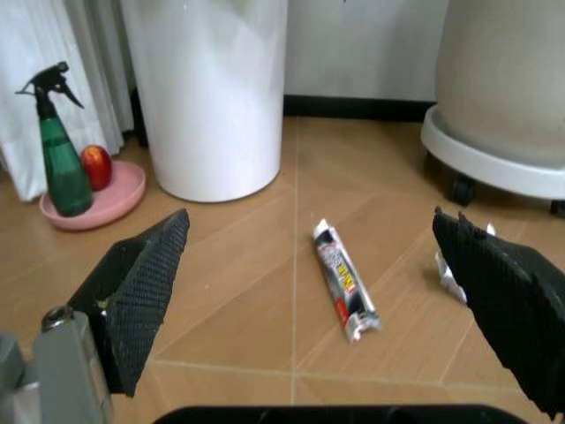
What length does the flattened printed wrapper have? Use cm. Leave out the unit. 19.3
which one is more distant the tall white plant pot or the flattened printed wrapper tall white plant pot
the flattened printed wrapper how wide
Use cm. Leave out the unit. 5.5
